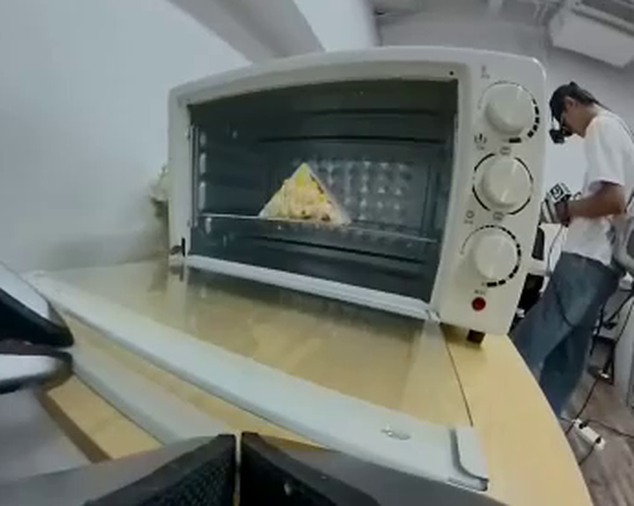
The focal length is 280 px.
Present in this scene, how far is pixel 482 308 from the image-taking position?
253mm

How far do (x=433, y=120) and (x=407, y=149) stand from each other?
3.9 centimetres

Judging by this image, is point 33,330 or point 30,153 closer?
point 33,330

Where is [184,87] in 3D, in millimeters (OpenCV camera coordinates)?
(-157, -224, 314)

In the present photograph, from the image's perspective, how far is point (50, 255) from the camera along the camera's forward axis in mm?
299

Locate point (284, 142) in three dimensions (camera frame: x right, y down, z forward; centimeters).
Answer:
(-3.4, -13.6, 33.6)

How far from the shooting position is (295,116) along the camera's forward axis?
0.327 m

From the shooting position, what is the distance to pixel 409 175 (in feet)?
0.975

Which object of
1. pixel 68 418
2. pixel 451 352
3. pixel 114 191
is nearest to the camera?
pixel 68 418

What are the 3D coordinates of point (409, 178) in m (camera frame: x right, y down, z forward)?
(0.097, -0.077, 0.298)

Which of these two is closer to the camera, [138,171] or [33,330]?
[33,330]

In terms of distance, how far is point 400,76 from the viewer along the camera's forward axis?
25.6 centimetres

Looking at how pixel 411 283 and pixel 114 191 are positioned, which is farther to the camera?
pixel 114 191

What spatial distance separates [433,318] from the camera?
27.0 centimetres

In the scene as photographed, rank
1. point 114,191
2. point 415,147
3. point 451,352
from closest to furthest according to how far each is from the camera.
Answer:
point 451,352, point 415,147, point 114,191

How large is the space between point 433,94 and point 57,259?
1.762ft

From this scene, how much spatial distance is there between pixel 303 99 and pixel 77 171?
363 millimetres

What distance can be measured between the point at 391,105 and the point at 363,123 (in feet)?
0.112

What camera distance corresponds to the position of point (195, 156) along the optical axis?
359 millimetres

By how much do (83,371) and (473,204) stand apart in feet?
1.070

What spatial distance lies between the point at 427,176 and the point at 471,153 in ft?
0.179

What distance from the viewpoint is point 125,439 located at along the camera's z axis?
0.096 m

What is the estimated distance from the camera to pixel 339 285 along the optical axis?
307mm
